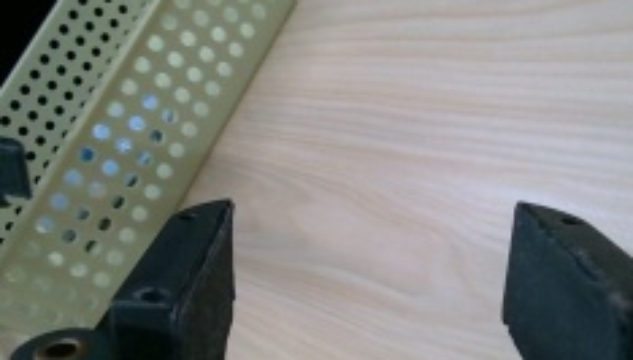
What depth does the camera see point (355, 301) at, in inches? -> 9.7
Can you measure point (117, 109) to point (469, 104), in inches? -> 7.7
what is distance between point (582, 347) and the basket seen at (133, 106)
(Unit: inches) -> 12.0
Please give distance of point (355, 301) from point (282, 28). (Unit: inches) -> 8.6
